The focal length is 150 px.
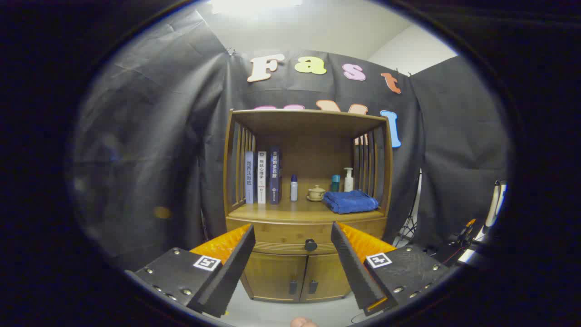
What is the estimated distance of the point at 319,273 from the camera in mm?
409

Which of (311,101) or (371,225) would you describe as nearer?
(371,225)

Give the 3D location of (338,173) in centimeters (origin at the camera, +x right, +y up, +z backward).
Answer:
(24.3, -2.3, -78.4)

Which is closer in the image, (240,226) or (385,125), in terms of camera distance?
(240,226)

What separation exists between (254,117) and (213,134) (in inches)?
16.52

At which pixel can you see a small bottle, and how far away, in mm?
[294, 188], 685 mm

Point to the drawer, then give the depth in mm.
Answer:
(290, 236), 411 mm

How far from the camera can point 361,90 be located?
2.857 ft

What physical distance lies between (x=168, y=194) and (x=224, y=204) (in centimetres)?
35.5

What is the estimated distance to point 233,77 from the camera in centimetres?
79.6

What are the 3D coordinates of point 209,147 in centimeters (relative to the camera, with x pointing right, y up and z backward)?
(-47.9, 14.5, -74.3)

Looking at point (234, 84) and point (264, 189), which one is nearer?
point (264, 189)

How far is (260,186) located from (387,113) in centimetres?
102.4

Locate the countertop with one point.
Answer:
[290,212]

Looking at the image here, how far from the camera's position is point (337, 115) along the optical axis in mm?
455

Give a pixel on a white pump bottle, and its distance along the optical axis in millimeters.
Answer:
[348,179], 700 millimeters

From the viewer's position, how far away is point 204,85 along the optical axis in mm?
620

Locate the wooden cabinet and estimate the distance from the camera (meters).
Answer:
(307,204), 0.618 meters

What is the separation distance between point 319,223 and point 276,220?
0.429 feet

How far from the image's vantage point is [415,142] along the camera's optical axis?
86.5cm

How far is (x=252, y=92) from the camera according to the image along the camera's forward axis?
0.83m

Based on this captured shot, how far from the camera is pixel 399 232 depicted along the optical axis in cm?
104.5

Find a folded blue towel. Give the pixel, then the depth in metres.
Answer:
(351, 200), 0.494 metres
